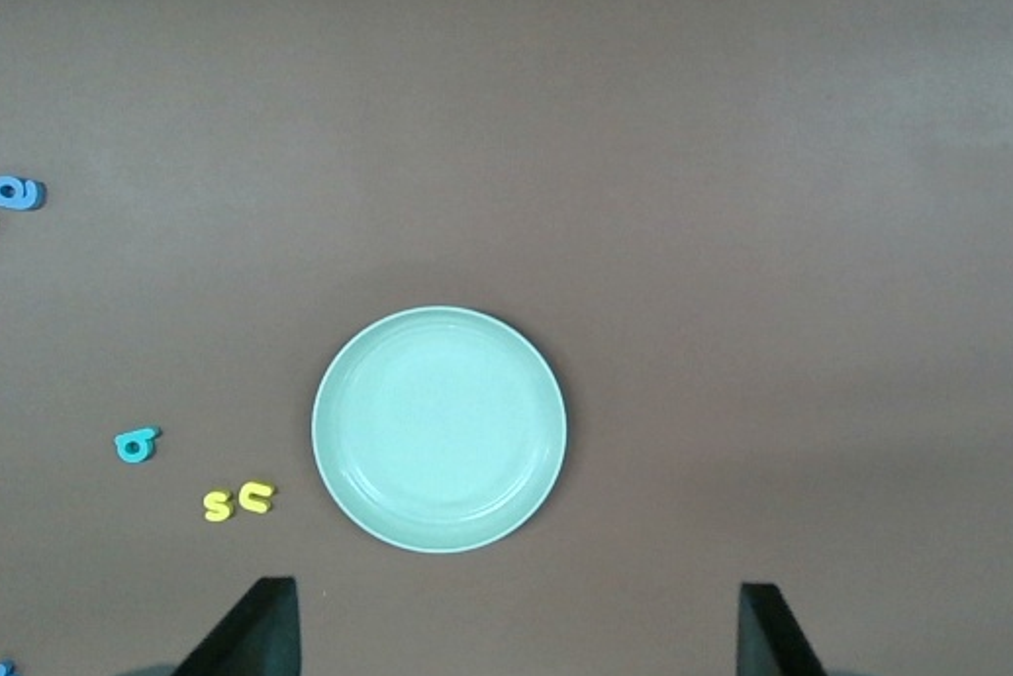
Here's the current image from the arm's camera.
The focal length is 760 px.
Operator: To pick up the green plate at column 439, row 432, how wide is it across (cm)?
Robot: 20.1 cm
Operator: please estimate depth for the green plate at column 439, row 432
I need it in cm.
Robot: 61.7 cm
